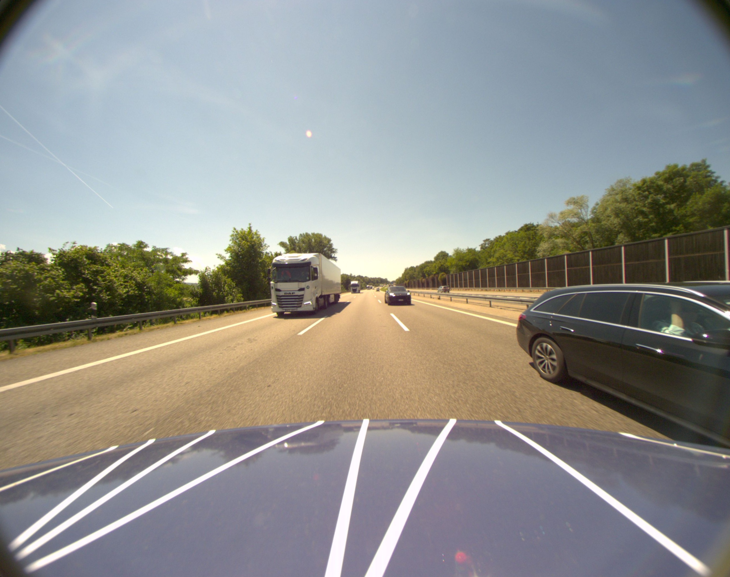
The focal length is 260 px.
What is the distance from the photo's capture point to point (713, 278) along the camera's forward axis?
20.8 metres

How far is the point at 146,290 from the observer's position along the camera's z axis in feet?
50.0

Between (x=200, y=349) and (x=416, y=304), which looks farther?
(x=416, y=304)

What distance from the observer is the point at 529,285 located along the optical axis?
44.8 meters

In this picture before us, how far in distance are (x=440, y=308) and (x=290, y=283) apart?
10.1 meters

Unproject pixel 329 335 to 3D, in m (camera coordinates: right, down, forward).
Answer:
(-1.34, 1.59, 9.20)

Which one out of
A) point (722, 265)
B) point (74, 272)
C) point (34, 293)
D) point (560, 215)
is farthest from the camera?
point (560, 215)

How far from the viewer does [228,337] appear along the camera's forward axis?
9467mm

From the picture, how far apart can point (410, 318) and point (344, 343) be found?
18.7 feet

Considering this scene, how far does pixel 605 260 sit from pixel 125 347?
4239 cm

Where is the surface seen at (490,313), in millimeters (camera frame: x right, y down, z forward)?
(2628, 462, 5426)

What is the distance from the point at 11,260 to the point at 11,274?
317cm

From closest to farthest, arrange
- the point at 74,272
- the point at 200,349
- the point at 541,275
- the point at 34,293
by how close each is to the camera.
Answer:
the point at 200,349
the point at 34,293
the point at 74,272
the point at 541,275

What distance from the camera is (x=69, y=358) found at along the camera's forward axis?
7054 millimetres

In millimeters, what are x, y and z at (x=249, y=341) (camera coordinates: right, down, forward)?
(-3928, 1672, 8623)

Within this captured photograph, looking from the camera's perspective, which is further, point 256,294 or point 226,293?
point 256,294

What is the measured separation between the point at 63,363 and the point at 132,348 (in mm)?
1523

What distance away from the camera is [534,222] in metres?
76.2

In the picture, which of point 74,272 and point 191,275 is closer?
point 74,272

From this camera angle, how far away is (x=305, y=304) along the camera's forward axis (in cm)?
1472

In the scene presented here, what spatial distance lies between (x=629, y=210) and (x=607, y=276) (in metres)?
16.5

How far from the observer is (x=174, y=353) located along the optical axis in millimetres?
7196

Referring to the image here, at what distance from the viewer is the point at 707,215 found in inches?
1337
